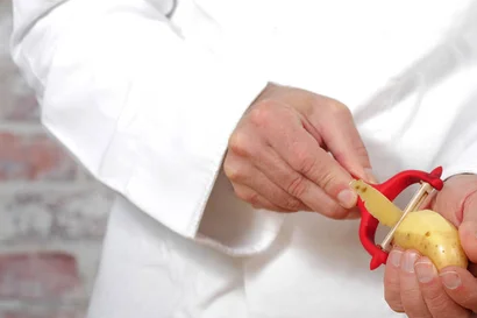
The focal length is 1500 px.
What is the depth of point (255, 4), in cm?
135.6
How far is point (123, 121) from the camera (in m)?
1.33
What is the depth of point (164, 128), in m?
1.30
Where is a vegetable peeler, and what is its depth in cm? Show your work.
Pixel: (391, 195)
Edges: (364, 248), (438, 167)
Size in pixels = √((438 - 364)² + (248 - 167)²) = 110 px
Physical size ≈ 8.5 cm
Depth = focal length · physical size / size in pixels = 1500 · 8.5 / 110 = 115.9 cm
